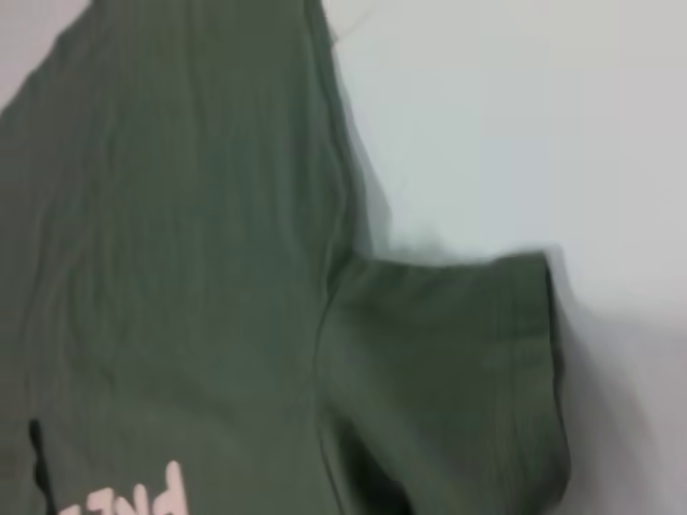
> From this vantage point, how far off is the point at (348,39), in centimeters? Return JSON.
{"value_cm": 39.1}
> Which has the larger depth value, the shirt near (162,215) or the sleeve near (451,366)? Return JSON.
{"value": "shirt"}
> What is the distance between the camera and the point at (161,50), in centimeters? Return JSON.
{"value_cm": 55.0}
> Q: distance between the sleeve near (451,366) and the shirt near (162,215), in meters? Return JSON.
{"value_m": 0.283}
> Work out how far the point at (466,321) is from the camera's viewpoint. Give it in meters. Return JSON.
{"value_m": 0.289}
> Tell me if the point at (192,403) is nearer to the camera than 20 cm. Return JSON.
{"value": false}
